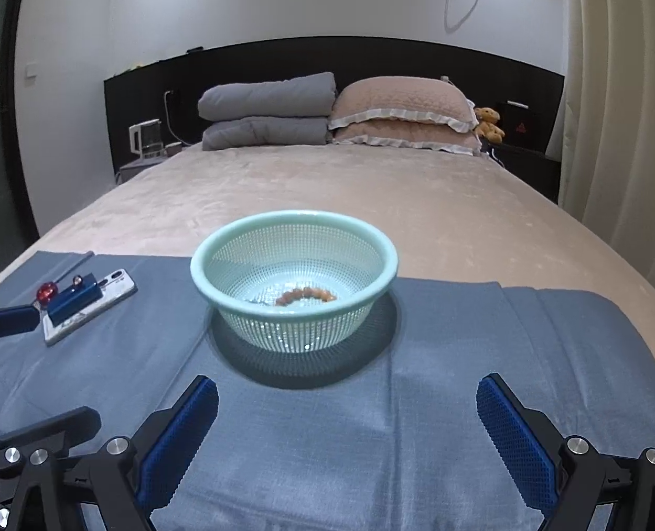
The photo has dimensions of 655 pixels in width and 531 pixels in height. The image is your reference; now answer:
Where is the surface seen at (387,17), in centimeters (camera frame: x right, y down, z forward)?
(30.1, -136.5, 135.7)

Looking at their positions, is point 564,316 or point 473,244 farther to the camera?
point 473,244

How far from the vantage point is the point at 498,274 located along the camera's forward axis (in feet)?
1.348

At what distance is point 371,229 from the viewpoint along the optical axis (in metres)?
0.362

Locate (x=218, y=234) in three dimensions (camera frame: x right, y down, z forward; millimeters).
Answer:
(-123, -36, 350)

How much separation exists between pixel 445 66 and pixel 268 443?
1832 mm

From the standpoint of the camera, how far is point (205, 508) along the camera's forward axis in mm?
163

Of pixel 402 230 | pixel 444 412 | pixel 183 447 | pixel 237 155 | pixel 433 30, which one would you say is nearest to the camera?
pixel 183 447

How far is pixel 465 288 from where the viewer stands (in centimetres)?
37.6

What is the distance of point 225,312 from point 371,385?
0.138 meters

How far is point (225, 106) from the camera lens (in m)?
1.273

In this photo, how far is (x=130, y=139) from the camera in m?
1.466

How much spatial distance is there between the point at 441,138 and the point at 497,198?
25.75 inches

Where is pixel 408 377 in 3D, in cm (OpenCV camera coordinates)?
(7.2, 10.0, 27.0)

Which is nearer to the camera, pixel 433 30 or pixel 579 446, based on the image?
pixel 579 446

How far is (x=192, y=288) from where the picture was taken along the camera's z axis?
1.267ft

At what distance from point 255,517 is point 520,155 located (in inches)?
69.29

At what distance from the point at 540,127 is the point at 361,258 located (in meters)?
1.802

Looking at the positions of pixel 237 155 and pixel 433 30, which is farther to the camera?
pixel 433 30

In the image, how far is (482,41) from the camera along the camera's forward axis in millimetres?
1336

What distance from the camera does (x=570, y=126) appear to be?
1.152 m

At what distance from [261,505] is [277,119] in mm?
1401

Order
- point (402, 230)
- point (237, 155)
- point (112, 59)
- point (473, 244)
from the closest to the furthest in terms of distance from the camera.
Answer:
point (473, 244) → point (402, 230) → point (237, 155) → point (112, 59)
